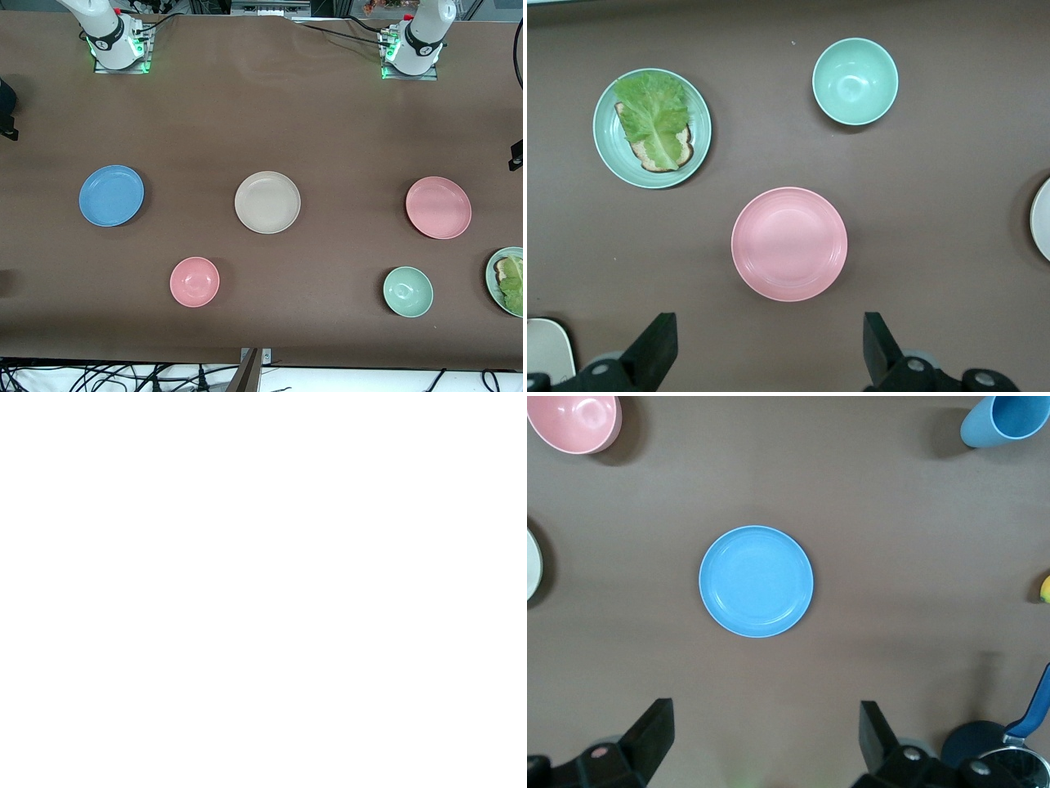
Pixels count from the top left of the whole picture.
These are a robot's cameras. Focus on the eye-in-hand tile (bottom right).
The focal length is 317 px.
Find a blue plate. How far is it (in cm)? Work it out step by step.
Location: (756, 581)
Edges: (698, 581), (813, 581)
Span in pixels = 813 − 698 = 115 px
Actual span ≈ 20.0 cm
Depth = focal length × actual span ÷ span in pixels = 317 × 20.0 ÷ 115 = 55.1 cm
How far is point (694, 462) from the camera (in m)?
0.526
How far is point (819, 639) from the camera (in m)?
0.589
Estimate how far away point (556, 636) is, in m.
0.600
